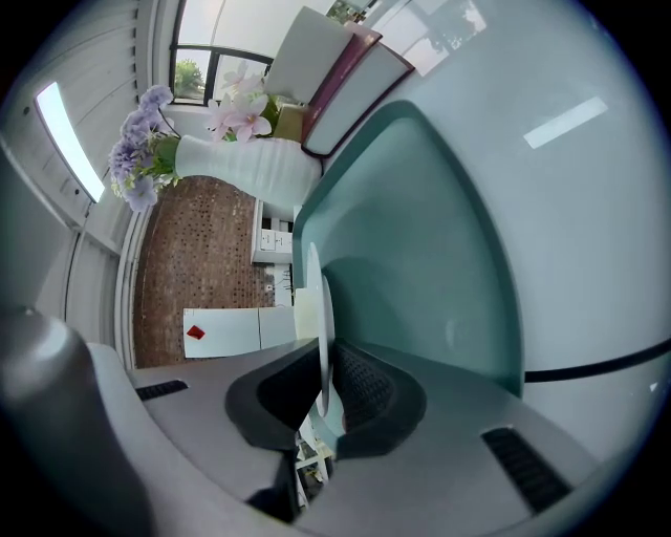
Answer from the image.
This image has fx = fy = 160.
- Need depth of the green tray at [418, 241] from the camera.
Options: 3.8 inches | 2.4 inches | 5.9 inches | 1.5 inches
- 3.8 inches
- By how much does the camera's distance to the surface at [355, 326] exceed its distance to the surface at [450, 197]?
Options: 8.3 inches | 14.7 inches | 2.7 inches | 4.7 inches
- 2.7 inches
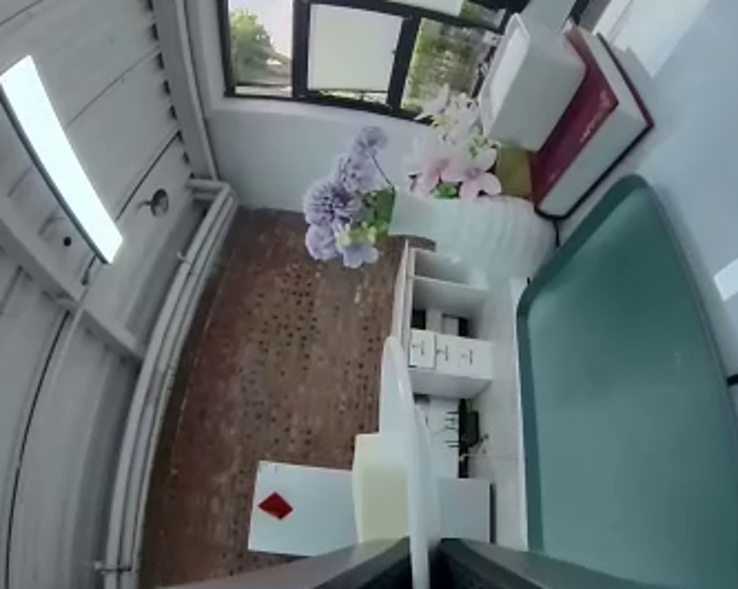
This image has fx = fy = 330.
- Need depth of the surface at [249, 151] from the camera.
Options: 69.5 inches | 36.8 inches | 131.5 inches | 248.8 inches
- 131.5 inches
